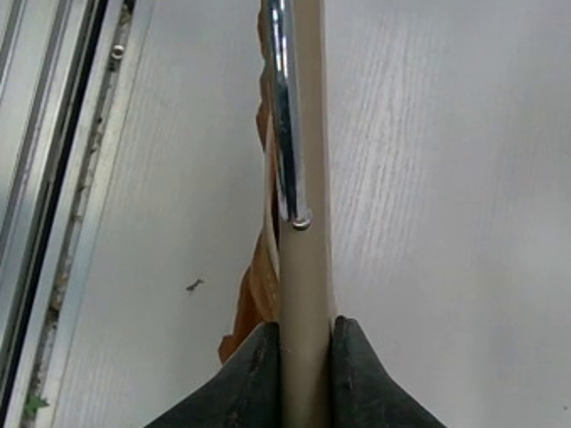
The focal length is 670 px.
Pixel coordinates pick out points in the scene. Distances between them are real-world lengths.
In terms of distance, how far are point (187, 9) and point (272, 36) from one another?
1.112 feet

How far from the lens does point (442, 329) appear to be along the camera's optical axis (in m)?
0.450

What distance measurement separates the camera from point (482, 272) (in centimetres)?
45.5

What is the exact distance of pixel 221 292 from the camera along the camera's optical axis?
1.487 feet

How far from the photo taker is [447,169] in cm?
46.4

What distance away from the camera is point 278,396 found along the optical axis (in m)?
0.119

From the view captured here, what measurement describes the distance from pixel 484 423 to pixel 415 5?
0.298m

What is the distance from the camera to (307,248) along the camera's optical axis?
140 millimetres

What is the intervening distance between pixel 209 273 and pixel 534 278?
22.6 centimetres

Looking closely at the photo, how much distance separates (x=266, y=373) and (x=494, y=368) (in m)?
0.376

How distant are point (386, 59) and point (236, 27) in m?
0.108

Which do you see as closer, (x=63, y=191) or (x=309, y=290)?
(x=309, y=290)

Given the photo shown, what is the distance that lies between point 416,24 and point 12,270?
0.326 meters

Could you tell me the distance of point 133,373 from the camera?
447 millimetres

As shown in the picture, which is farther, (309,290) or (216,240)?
(216,240)

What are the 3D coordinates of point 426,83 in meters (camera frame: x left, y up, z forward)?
(-0.101, 0.092, 0.471)

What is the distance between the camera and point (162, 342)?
449 millimetres

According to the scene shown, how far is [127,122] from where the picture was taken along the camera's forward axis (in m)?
0.470

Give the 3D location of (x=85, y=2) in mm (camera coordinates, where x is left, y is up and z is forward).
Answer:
(139, 146, 480)

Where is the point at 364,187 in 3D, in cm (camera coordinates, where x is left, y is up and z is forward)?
(-5.5, 1.8, 46.2)
